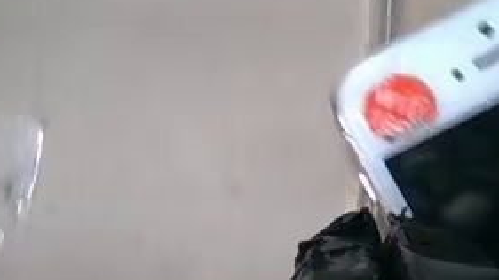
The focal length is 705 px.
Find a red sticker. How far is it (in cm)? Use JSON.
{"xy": [395, 103], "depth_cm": 11.2}
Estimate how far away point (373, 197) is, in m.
0.111
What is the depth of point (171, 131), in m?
0.121
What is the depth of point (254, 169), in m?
0.119
